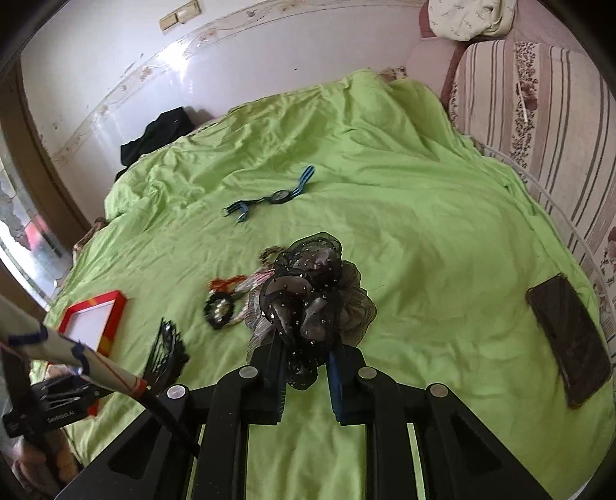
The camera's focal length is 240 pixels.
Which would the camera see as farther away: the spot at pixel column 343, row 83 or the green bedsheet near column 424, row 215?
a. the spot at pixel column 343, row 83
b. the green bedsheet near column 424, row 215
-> a.
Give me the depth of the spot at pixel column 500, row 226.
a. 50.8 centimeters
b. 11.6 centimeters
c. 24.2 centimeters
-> c.
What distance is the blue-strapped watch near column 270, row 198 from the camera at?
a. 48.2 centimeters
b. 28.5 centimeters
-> a.
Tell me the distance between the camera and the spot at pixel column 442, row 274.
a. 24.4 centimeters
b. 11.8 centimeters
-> a.
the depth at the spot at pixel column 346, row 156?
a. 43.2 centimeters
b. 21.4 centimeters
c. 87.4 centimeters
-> a.
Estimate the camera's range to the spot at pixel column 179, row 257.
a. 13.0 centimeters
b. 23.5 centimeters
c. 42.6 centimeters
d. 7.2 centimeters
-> c.
